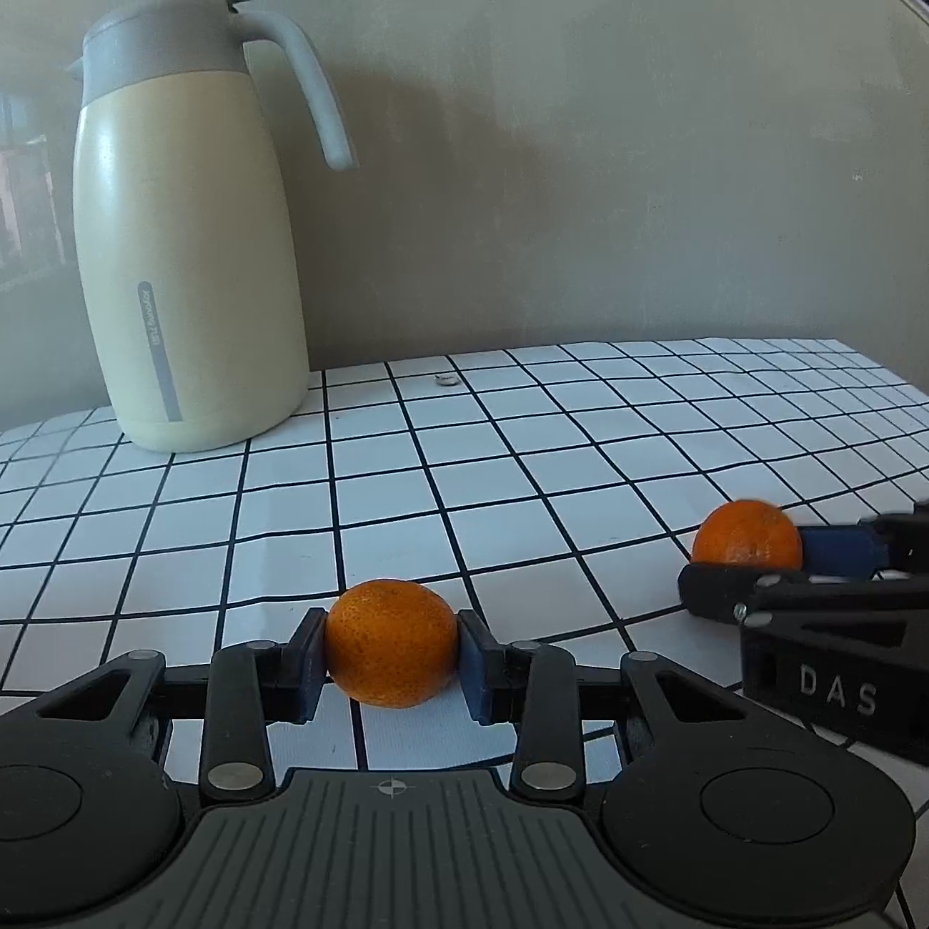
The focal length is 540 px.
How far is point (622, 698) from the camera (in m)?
0.087
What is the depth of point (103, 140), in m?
0.204
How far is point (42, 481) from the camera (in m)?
0.291
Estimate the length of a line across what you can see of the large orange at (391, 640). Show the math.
Actual size ≈ 3.4 cm
Opposite edges: (391, 579), (391, 707)
Apparent size = 707 − 579 = 128 px
